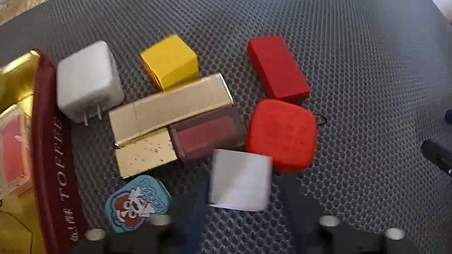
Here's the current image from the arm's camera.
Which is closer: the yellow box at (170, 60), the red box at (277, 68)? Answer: The yellow box
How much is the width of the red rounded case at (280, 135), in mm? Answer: 45 mm
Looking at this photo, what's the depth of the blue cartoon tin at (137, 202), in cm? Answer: 11.0 cm
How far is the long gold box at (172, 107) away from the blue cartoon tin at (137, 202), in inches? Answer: 2.4 in
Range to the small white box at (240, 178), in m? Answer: 0.110 m
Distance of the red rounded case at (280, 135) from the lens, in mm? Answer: 136 mm
